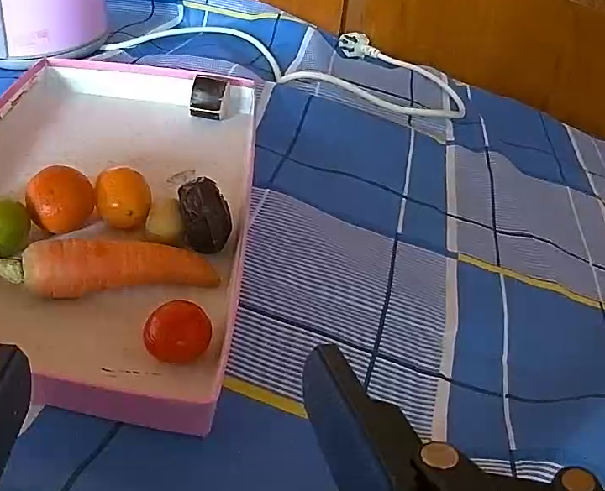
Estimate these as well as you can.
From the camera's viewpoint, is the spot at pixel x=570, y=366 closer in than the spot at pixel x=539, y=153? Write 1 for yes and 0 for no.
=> 1
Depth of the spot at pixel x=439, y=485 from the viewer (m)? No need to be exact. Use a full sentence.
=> Along the camera's viewing axis, the spot at pixel x=439, y=485 is 0.08m out.
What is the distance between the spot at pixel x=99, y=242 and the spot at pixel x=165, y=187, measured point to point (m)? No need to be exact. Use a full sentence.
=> Taking depth into account, the spot at pixel x=99, y=242 and the spot at pixel x=165, y=187 are 0.10m apart.
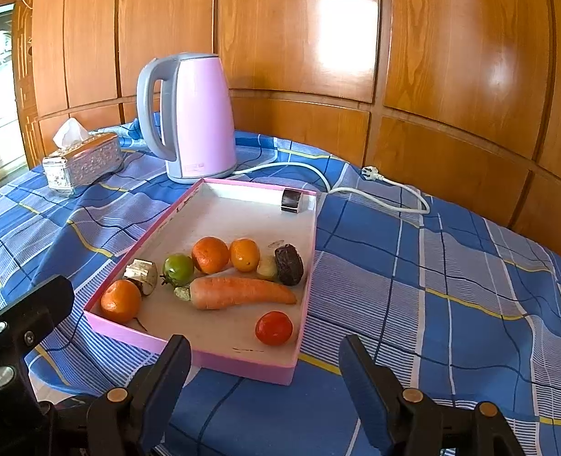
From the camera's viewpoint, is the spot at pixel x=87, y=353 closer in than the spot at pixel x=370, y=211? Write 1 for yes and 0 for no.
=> 1
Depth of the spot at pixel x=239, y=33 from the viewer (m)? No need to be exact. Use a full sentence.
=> Along the camera's viewing axis, the spot at pixel x=239, y=33 is 0.54m out.
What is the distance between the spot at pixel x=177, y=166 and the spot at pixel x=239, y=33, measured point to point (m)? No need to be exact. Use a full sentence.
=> Taking depth into account, the spot at pixel x=177, y=166 and the spot at pixel x=239, y=33 are 0.37m apart.
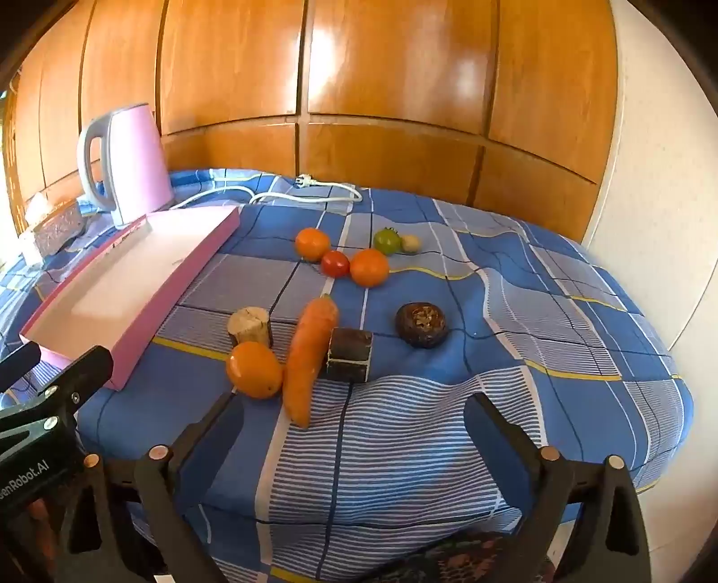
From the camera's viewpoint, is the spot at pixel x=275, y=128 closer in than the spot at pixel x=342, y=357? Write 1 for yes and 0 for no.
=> 0
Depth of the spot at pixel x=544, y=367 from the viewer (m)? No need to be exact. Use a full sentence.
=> Along the camera's viewing axis, the spot at pixel x=544, y=367 is 0.19m out.
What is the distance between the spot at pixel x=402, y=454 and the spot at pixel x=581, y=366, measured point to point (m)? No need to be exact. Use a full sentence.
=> Taking depth into account, the spot at pixel x=402, y=454 and the spot at pixel x=581, y=366 are 0.21m apart.
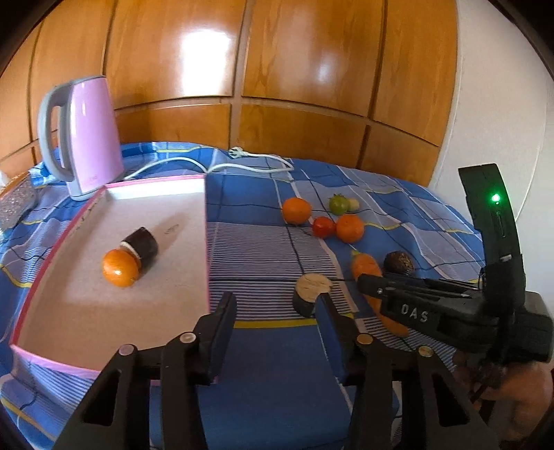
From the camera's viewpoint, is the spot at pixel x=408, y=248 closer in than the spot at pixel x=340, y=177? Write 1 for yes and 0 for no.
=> 1
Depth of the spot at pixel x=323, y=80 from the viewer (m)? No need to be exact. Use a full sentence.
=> Along the camera's viewing axis, the spot at pixel x=323, y=80 is 0.43m out.
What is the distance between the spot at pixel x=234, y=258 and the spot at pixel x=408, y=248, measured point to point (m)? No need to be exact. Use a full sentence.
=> Taking depth into account, the spot at pixel x=234, y=258 and the spot at pixel x=408, y=248 are 0.25m apart.
